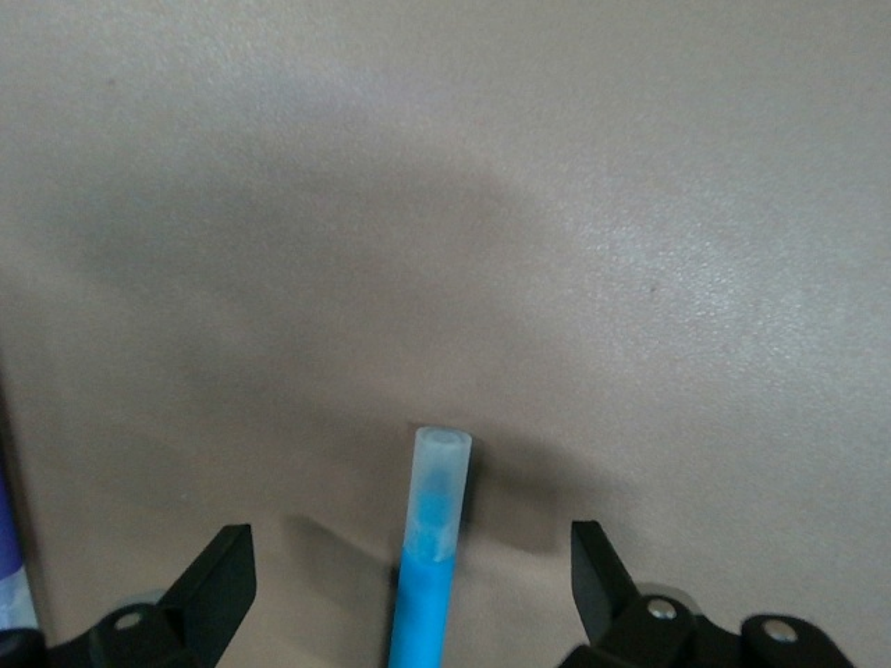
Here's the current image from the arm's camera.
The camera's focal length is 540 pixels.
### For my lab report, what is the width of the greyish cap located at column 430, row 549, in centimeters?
1.4 cm, roughly.

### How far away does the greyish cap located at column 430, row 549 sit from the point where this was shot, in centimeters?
Depth: 14.0 cm.

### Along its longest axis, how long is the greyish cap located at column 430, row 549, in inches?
1.3 in.

